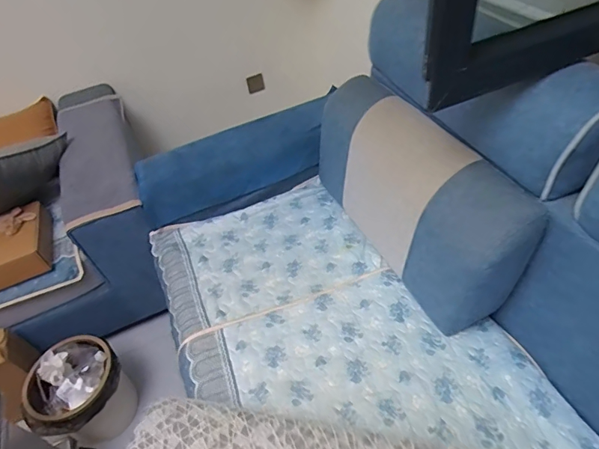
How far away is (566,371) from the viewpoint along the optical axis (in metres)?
0.876

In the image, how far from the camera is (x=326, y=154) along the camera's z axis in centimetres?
130.8

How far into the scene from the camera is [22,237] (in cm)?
128.5

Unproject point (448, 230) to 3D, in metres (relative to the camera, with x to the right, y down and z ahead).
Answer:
(0.311, 0.013, 0.879)

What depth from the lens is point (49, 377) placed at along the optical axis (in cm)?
121.8

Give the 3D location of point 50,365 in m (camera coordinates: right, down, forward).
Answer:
(-0.724, 0.410, 1.227)

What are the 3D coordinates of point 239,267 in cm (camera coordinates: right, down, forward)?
(-17.0, 12.1, 118.9)

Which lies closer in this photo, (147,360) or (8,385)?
(8,385)

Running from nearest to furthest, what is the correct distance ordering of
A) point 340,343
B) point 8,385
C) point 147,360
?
point 340,343
point 8,385
point 147,360

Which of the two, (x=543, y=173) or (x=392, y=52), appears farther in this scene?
(x=392, y=52)

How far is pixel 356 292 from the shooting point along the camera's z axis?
110.2 cm

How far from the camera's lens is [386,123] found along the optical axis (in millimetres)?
979

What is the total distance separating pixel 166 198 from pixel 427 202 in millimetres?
753

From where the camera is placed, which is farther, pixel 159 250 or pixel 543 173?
pixel 159 250

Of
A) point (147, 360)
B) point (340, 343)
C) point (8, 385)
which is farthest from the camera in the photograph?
point (147, 360)

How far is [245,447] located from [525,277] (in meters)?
0.654

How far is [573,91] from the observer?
69.3 cm

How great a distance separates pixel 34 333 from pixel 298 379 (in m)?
0.999

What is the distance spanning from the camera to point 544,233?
819 millimetres

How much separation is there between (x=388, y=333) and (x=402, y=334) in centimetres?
3.1

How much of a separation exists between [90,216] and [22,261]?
257mm

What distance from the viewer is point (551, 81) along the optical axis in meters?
0.711

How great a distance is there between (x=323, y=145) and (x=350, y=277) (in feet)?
1.382
